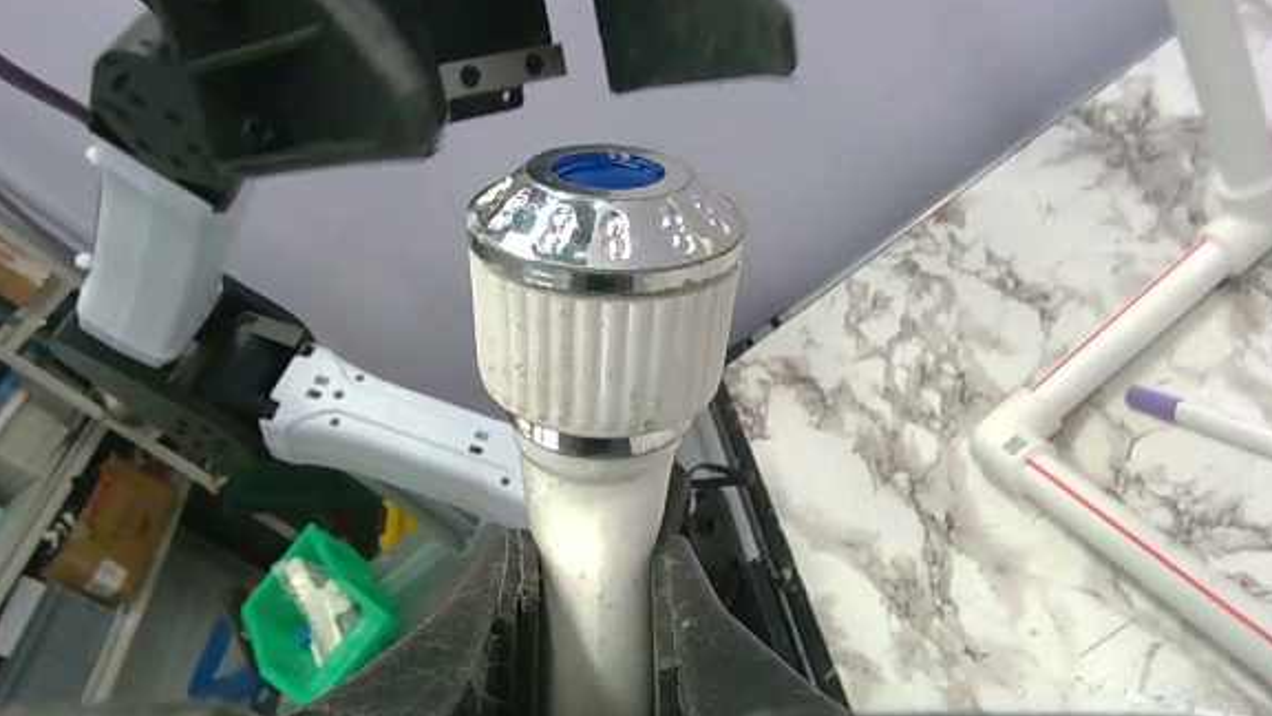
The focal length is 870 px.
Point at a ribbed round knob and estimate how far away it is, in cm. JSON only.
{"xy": [608, 255], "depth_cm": 10.3}
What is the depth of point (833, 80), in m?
0.69
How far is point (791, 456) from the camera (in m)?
0.65
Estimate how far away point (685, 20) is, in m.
0.21
